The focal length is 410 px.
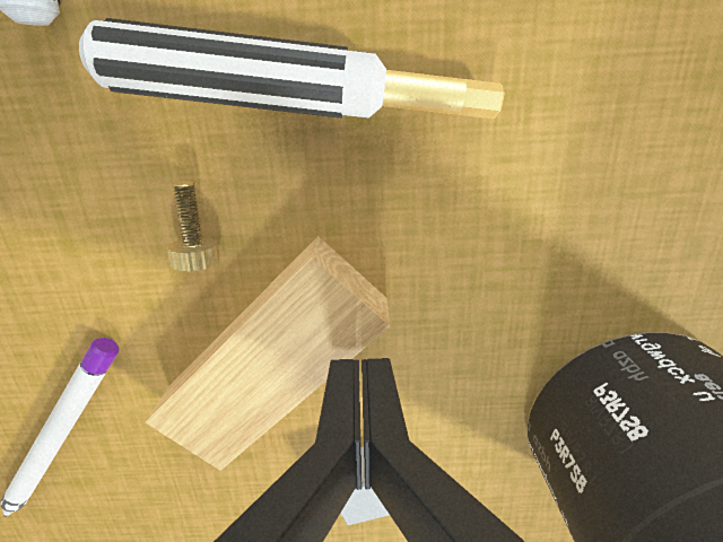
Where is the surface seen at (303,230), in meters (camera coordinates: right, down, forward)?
(-0.018, -0.013, 0.129)

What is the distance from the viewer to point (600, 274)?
13.5 cm

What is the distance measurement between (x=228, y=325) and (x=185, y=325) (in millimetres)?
15

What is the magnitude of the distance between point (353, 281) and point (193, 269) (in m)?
0.047

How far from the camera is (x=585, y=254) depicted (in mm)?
132

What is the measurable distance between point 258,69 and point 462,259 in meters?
0.080

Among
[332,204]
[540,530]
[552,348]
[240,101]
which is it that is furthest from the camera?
[540,530]

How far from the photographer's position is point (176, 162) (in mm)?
121

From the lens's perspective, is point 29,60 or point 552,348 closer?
point 29,60

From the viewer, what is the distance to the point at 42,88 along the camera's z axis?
114mm

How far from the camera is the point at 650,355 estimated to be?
5.03 inches

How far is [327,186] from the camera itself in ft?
0.406

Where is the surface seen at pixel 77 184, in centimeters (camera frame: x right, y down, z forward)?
(-8.6, -2.6, 12.4)

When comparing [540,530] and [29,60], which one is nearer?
[29,60]

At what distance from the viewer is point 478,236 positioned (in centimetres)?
13.0

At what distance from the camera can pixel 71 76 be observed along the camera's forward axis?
0.368 ft

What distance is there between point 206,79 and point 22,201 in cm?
7.7
